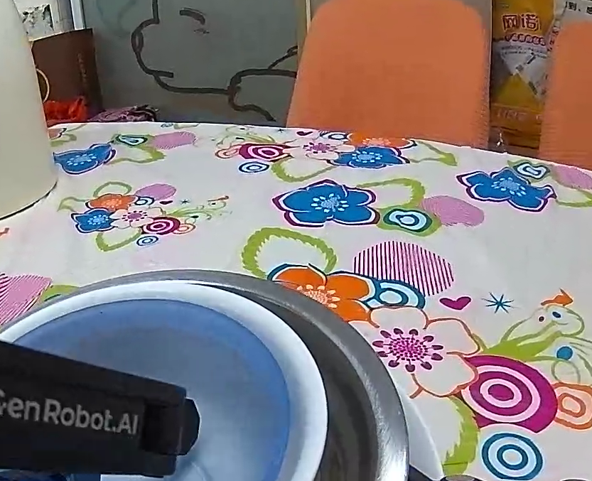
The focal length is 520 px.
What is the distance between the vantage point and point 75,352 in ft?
0.472

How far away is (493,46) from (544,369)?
1114 millimetres

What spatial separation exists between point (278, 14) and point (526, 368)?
4.595 feet

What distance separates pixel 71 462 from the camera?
0.075m

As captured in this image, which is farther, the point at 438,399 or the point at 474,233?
the point at 474,233

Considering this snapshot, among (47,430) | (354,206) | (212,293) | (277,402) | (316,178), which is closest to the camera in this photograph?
(47,430)

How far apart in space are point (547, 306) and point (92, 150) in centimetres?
46.4

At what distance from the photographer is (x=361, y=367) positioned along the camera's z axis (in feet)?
0.422

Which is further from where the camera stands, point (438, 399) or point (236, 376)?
point (438, 399)

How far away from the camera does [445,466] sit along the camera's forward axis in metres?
0.190

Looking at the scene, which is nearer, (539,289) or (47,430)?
(47,430)

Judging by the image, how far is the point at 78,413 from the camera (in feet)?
0.251

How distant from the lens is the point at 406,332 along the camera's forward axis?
0.266 m

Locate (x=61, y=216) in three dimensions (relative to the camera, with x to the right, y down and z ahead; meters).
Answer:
(-0.186, -0.024, 0.397)

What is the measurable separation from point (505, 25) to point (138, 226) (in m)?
1.110

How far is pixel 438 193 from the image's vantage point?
42.3 centimetres

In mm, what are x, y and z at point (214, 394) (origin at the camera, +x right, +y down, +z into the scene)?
(-23, 43, 144)

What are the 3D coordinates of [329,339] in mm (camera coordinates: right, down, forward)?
(9, 26, 138)

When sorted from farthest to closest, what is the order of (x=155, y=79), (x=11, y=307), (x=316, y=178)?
(x=155, y=79) → (x=316, y=178) → (x=11, y=307)

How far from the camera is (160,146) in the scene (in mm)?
539

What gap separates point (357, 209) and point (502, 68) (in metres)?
0.964

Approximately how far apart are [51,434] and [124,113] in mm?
1631

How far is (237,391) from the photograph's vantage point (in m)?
0.139
